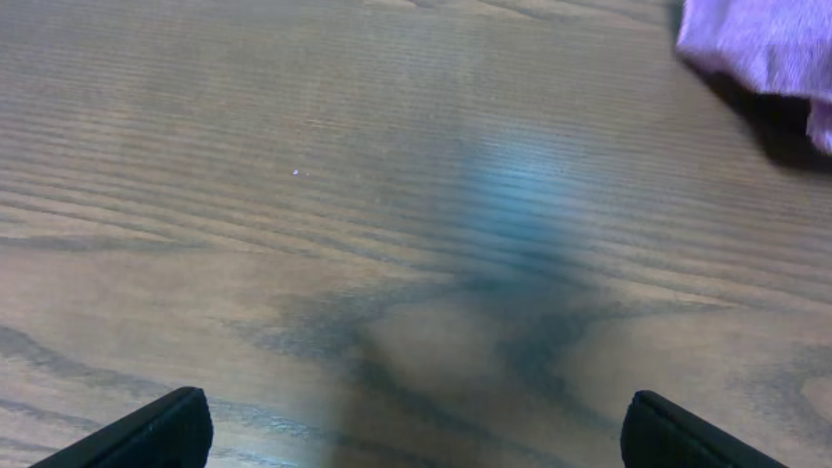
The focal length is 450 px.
Q1. Please state the horizontal and vertical adjustment that aligns the gripper's axis with the purple microfibre cloth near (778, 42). Measure in mm.
A1. right 189; up 67

